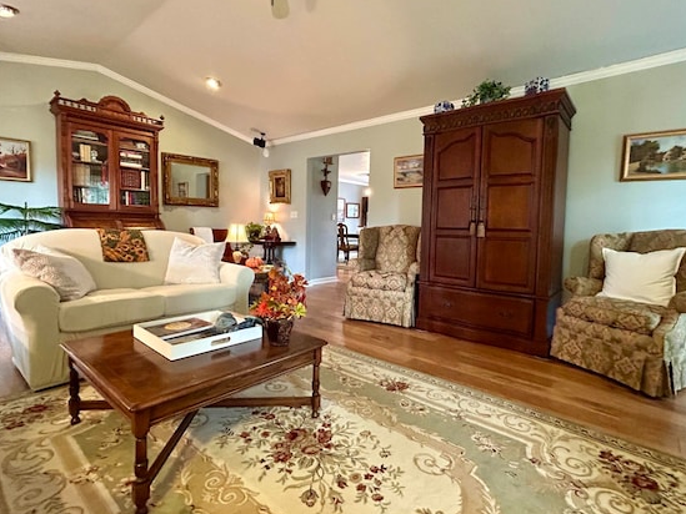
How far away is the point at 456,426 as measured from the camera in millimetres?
1885

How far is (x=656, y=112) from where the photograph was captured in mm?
2876

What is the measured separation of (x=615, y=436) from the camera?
1804 millimetres

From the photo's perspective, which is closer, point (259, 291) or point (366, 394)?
point (366, 394)

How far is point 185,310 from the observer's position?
9.68 feet

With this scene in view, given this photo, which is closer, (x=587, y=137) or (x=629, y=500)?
(x=629, y=500)

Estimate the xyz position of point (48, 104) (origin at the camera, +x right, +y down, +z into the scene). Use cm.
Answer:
(-348, -181, 439)

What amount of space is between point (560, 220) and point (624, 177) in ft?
2.00

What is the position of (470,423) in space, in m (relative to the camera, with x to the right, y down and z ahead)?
(0.66, 0.86, 1.91)

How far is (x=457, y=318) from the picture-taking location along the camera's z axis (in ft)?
11.0

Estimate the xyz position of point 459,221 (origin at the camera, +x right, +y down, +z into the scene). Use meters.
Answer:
(1.06, -0.33, 3.31)

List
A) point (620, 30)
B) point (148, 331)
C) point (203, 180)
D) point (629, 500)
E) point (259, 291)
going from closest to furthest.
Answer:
point (629, 500) < point (148, 331) < point (620, 30) < point (259, 291) < point (203, 180)

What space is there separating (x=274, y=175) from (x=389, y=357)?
14.0 ft

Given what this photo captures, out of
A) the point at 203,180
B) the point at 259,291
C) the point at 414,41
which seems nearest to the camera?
the point at 414,41

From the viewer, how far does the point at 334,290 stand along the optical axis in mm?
5575

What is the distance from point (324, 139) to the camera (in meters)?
5.46

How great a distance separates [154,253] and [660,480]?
3.65 m

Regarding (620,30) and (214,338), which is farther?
(620,30)

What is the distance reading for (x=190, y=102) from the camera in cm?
529

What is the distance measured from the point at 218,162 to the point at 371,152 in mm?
2580

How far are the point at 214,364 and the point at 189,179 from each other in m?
4.68

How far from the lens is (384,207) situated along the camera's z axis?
4.80 metres

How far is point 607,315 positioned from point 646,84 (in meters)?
1.97
